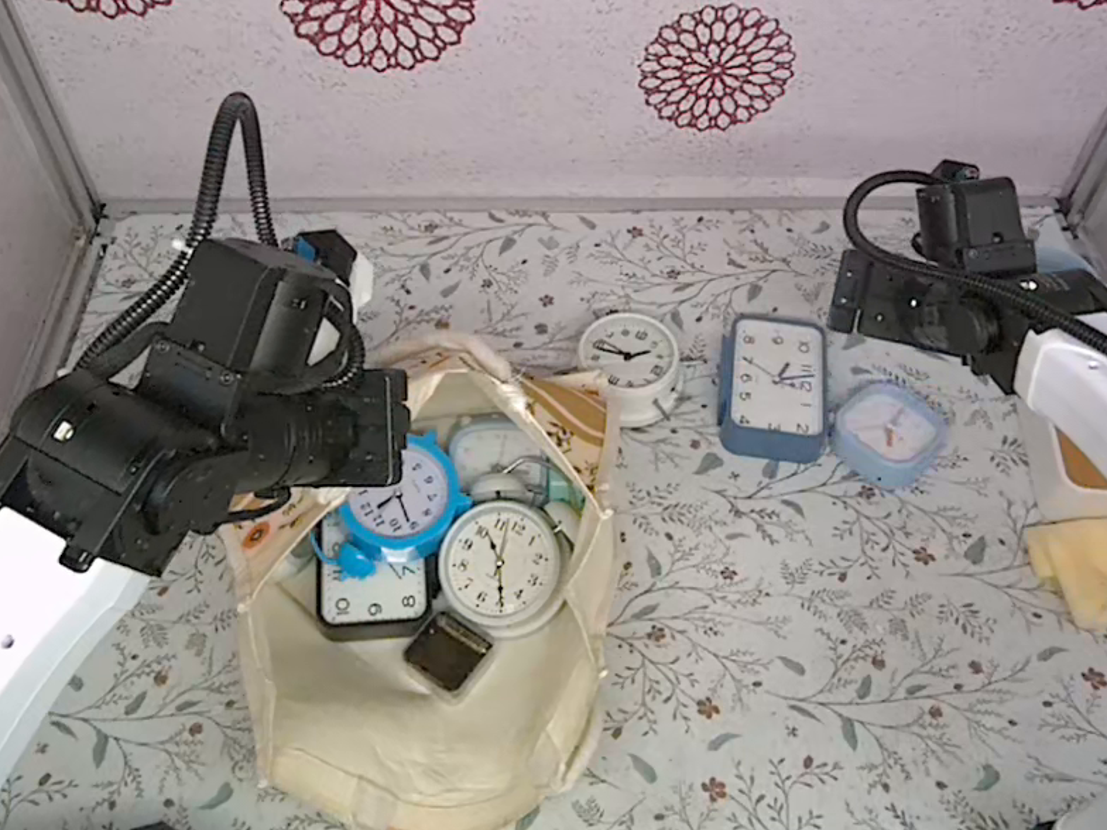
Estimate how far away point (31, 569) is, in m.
0.417
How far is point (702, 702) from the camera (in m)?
0.873
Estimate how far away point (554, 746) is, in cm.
74.7
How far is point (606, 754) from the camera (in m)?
0.847
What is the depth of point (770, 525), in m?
0.975
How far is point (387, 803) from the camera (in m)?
0.759
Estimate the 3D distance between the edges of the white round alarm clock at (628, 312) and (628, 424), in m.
0.114
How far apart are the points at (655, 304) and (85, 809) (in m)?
0.704
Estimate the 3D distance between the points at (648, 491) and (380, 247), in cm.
42.2
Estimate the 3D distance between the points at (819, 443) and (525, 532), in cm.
31.2
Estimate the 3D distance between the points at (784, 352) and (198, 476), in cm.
74.0
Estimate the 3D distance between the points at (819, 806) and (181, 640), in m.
0.543
